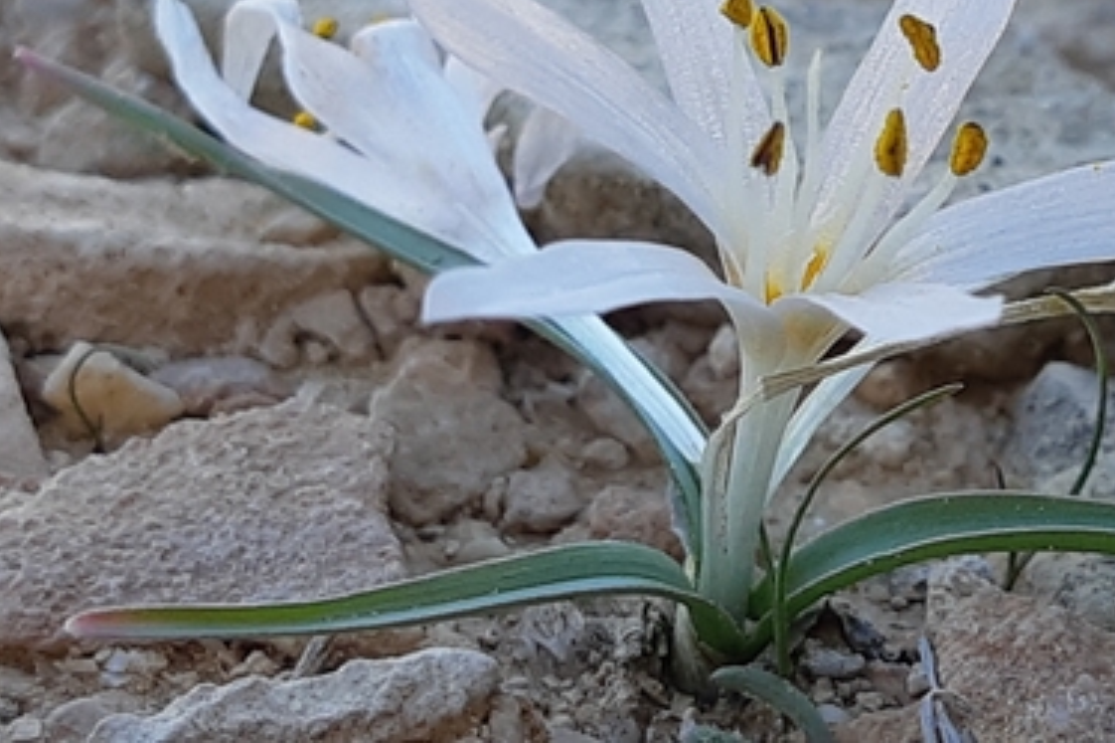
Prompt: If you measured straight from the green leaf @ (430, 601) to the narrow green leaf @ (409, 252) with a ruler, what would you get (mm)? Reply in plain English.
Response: The estimated distance from the narrow green leaf @ (409, 252) to the green leaf @ (430, 601) is 27 mm.

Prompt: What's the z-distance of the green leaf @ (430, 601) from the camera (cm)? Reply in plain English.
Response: The green leaf @ (430, 601) is at a depth of 13.0 cm.

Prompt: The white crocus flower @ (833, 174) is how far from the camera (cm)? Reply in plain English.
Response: From the lens, the white crocus flower @ (833, 174) is about 13.8 cm away.

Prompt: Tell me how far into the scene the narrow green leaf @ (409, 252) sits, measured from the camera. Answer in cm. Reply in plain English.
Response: Along the camera's viewing axis, the narrow green leaf @ (409, 252) is 15.3 cm out.

